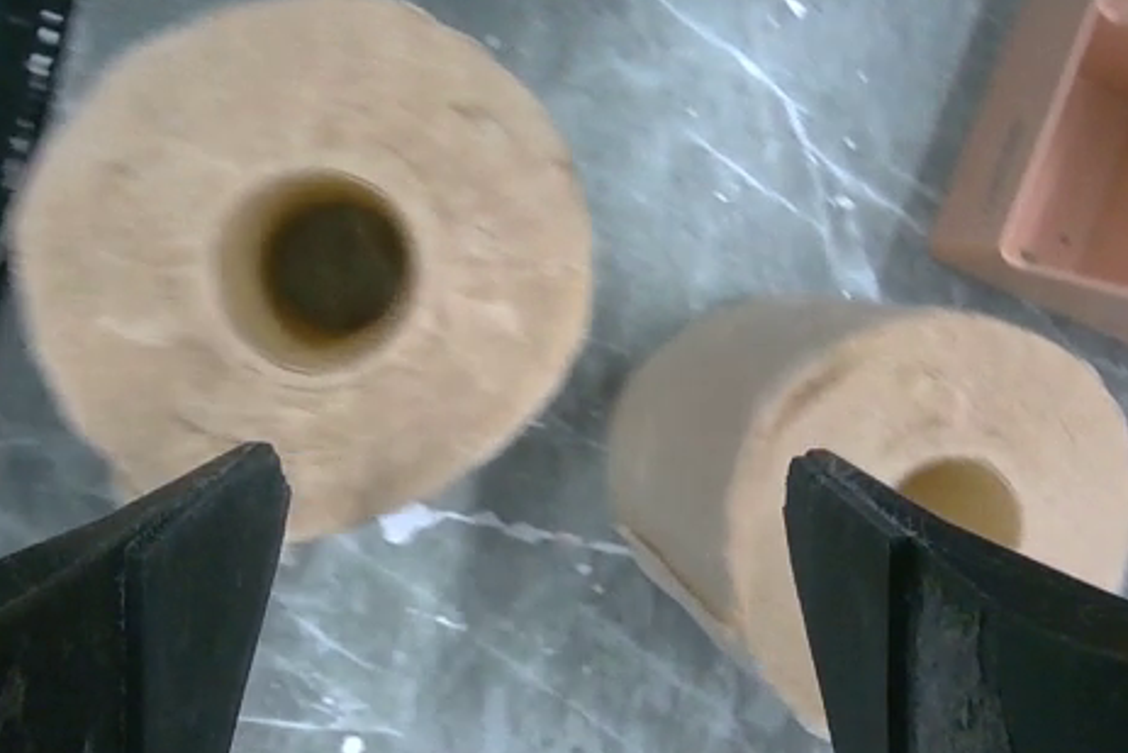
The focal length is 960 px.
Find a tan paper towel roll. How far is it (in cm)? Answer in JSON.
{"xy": [317, 247], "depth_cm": 29.3}
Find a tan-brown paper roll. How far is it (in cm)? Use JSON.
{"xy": [961, 408], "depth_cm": 22.7}
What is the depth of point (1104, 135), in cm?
34.4
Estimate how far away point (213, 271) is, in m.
0.190
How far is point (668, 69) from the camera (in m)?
0.311
